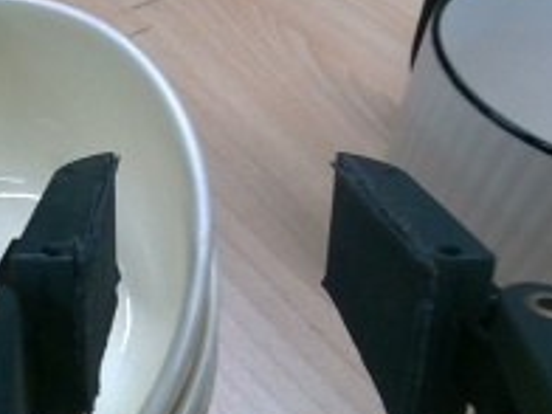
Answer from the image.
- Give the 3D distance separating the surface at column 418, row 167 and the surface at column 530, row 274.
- 1.7 in or so.
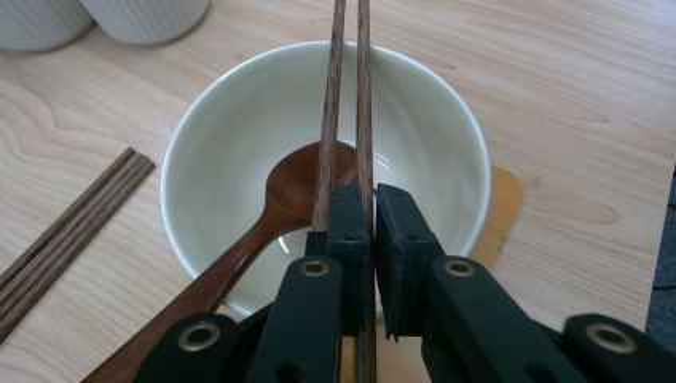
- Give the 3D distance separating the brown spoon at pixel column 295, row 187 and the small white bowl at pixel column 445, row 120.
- 2.8 in or so.
